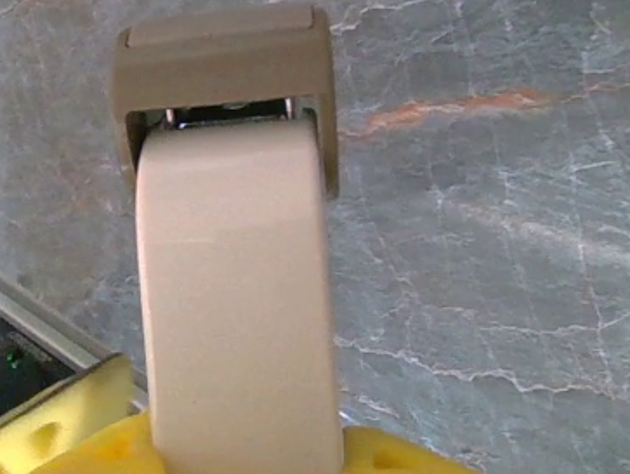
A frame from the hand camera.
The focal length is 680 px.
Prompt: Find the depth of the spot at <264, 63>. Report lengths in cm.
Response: 8.1

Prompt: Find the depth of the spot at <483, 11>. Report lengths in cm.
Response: 16.9

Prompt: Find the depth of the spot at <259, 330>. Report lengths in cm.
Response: 7.8

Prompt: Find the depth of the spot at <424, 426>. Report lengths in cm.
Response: 23.8

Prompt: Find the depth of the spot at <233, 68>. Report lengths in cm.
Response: 8.1

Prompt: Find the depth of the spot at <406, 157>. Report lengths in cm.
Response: 20.0

